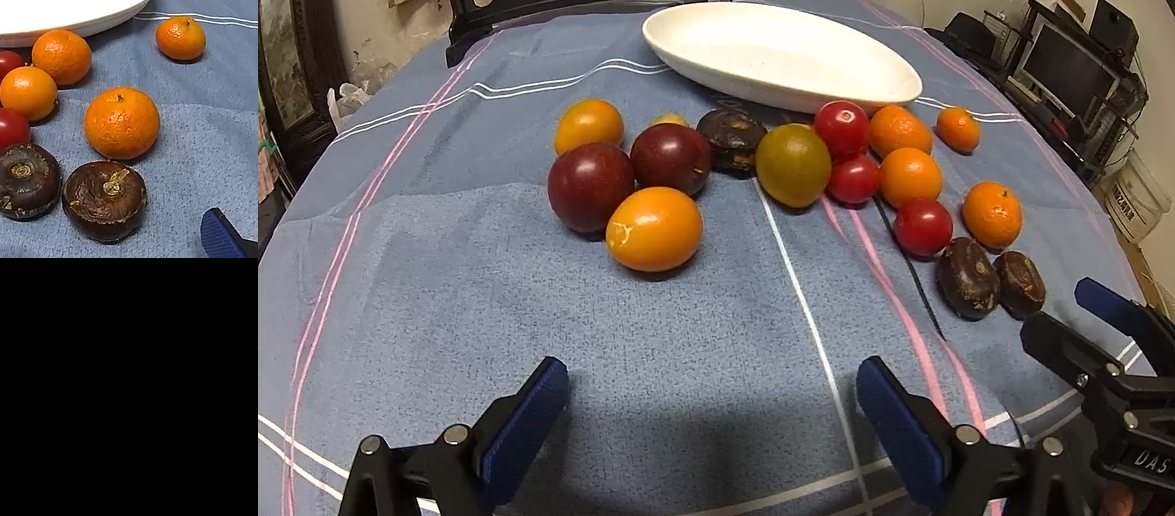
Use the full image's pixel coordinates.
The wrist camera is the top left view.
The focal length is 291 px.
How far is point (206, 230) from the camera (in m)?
0.109
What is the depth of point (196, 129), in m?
0.177
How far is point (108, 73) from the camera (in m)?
0.230
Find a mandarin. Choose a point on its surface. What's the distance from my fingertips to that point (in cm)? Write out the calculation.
Where the fingertips would meet: pixel (88, 209), depth ≈ 12.9 cm
Mandarin: pixel (121, 123), depth ≈ 15.4 cm
Forward = object depth − fingertip depth = 15.4 − 12.9 = 2.5 cm
Right of the fingertips ≈ 1.8 cm
Down from the fingertips ≈ -4.0 cm
Total distance = √(forward² + right² + down²) = √(2.5² + 1.8² + (-4.0)²) = 5.0 cm
